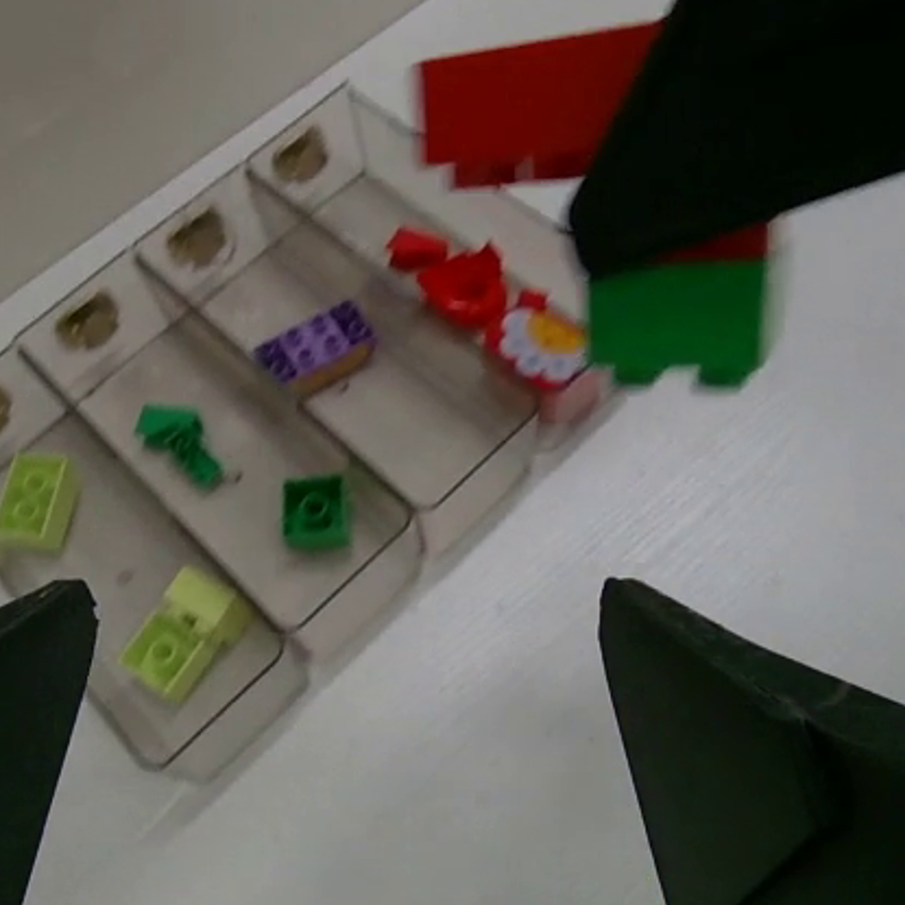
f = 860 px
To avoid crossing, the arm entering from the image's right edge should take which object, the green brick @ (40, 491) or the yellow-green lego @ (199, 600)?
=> the yellow-green lego
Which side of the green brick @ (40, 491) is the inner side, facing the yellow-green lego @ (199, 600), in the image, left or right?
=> right
